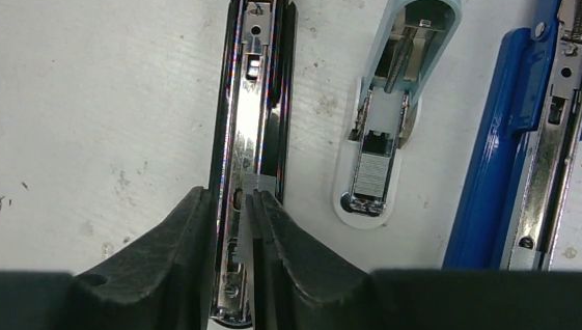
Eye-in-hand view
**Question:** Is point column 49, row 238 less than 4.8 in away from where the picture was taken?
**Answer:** no

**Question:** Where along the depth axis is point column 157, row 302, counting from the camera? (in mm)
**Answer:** about 62 mm

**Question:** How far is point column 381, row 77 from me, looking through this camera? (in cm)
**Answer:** about 18.1 cm

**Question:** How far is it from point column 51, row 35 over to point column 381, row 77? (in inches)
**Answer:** about 6.4 in

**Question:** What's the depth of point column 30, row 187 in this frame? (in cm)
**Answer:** about 21.3 cm

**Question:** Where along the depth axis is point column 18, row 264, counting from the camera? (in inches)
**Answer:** about 8.4 in

